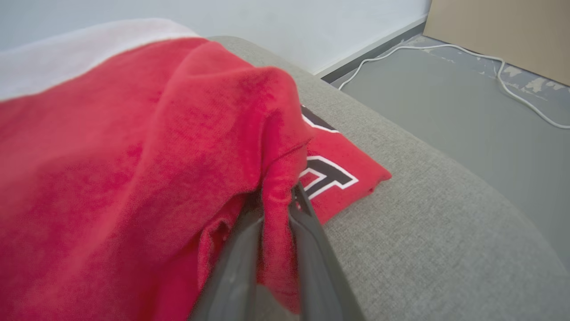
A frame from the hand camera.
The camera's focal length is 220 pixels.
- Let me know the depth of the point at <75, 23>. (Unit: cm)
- around 34.0 cm
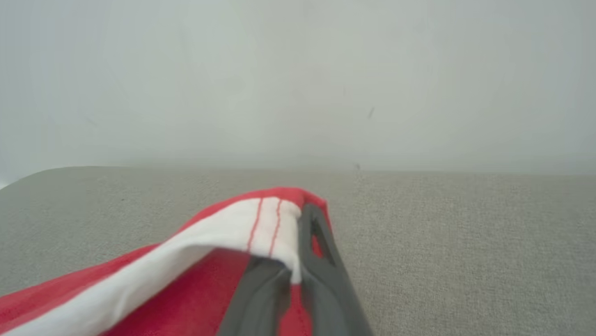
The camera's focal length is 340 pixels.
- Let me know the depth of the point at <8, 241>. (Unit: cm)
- around 29.9 cm
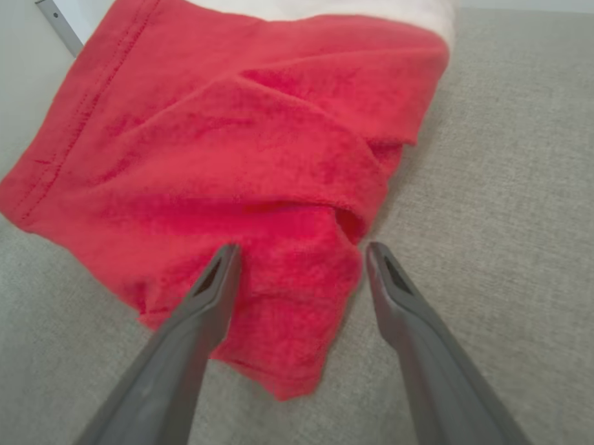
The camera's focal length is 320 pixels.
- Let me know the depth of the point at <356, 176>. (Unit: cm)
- around 10.1 cm
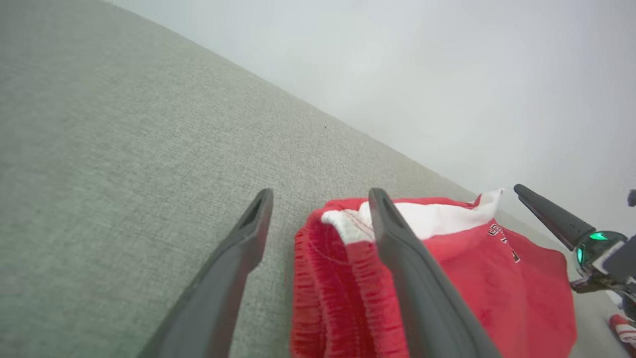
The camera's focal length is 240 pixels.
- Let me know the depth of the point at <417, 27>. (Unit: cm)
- around 38.7 cm
